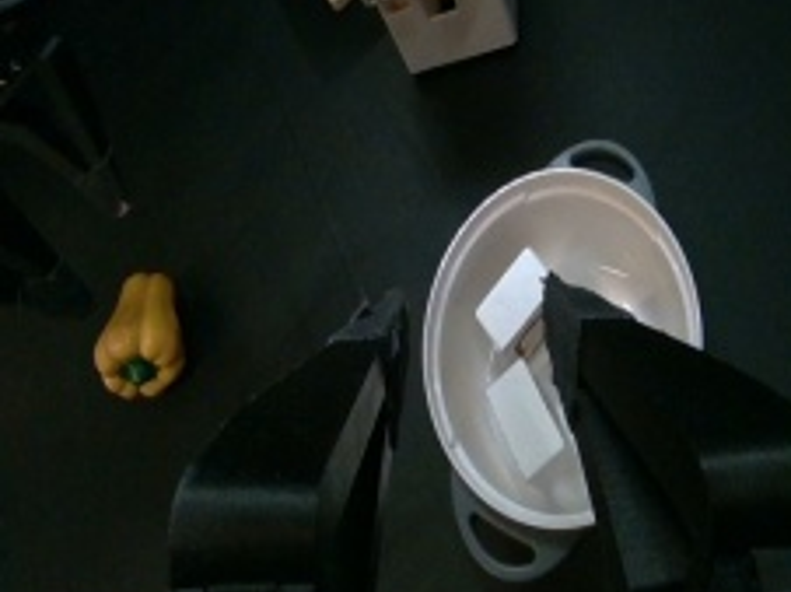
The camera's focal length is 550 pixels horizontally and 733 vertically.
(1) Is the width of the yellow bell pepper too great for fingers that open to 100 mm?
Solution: no
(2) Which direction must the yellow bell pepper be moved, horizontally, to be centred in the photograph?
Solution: right
